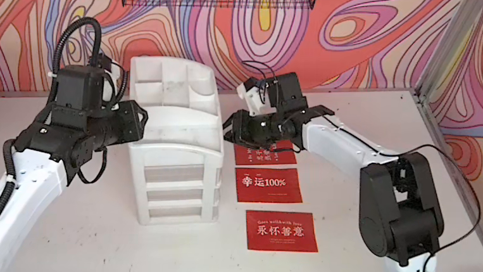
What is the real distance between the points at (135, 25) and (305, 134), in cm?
53.3
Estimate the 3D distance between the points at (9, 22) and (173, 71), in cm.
44.6
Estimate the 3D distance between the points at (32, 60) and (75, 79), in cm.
62.7
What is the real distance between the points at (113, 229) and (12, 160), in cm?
46.4
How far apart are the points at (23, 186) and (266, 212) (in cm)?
62.1
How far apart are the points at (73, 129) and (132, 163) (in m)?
0.205
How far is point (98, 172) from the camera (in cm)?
72.5
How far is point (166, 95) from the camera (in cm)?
94.3
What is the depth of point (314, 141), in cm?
76.9
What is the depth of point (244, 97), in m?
0.983
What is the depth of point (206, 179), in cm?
86.3
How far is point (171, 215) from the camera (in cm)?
97.6
